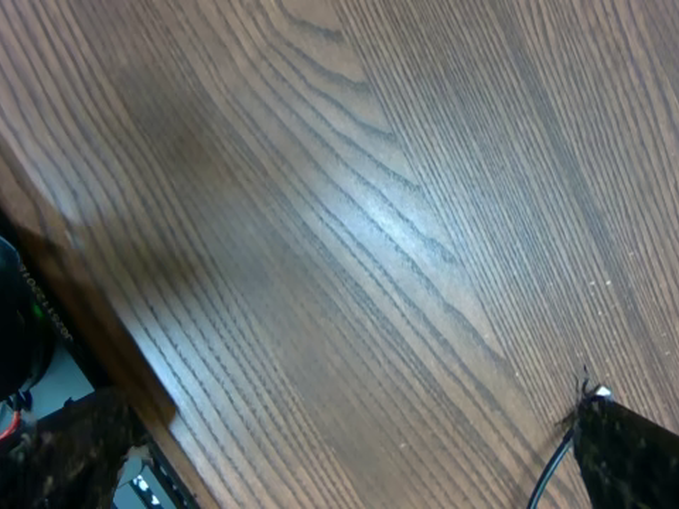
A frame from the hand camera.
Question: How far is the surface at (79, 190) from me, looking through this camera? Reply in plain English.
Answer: The distance between the lens and the surface at (79, 190) is 25.2 centimeters.

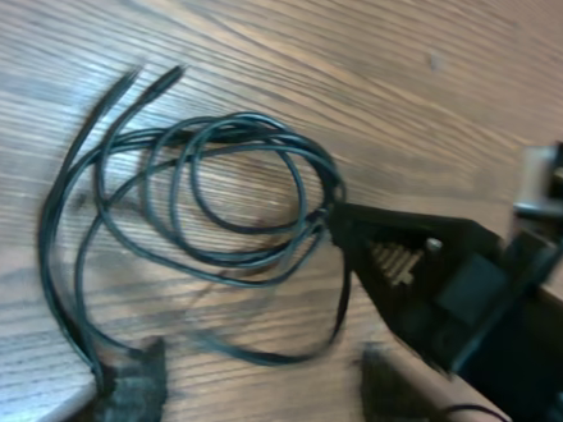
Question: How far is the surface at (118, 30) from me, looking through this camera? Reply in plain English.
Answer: The distance between the lens and the surface at (118, 30) is 24.3 centimeters.

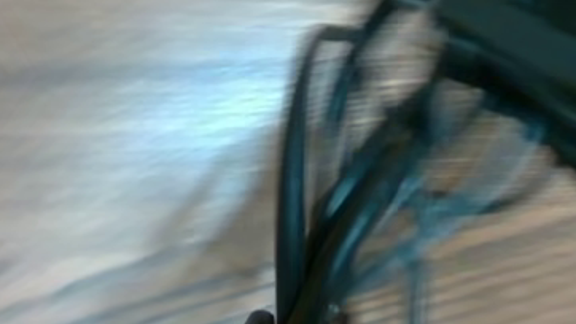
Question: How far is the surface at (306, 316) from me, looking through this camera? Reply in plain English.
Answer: The distance between the lens and the surface at (306, 316) is 9.0 centimeters.

